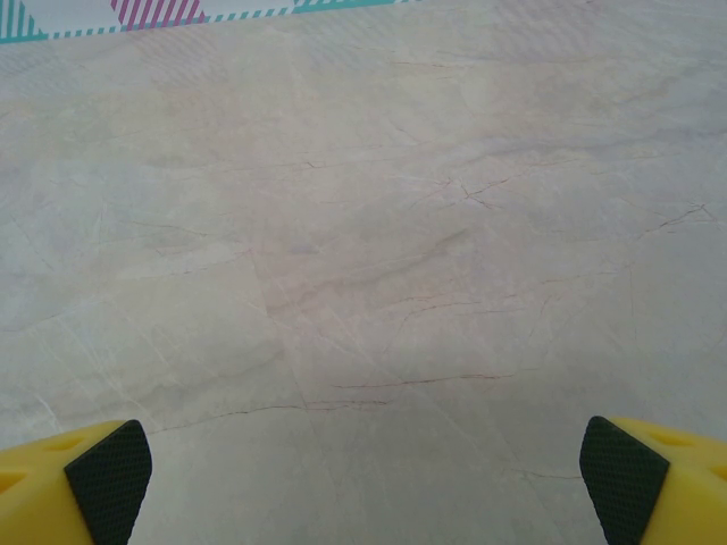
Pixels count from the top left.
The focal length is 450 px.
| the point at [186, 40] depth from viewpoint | 36.0 cm |
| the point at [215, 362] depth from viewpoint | 17.8 cm |
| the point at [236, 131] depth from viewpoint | 27.2 cm |
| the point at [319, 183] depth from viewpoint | 23.2 cm |
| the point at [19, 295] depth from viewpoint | 21.5 cm |
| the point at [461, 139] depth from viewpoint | 23.7 cm |
